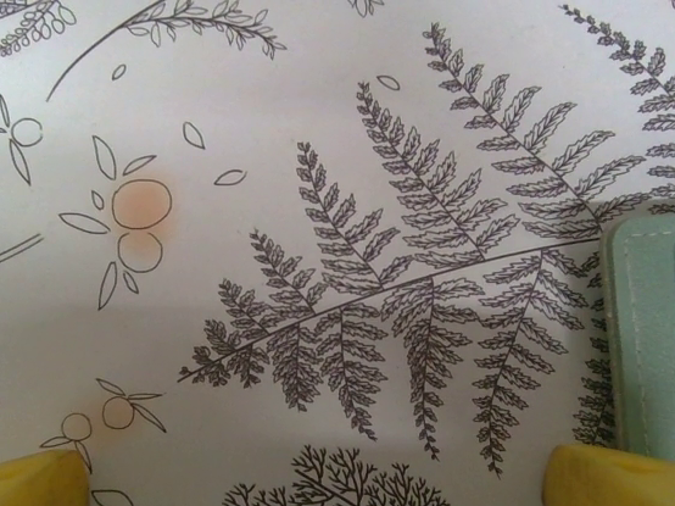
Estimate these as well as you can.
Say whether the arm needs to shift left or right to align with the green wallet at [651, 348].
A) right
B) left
A
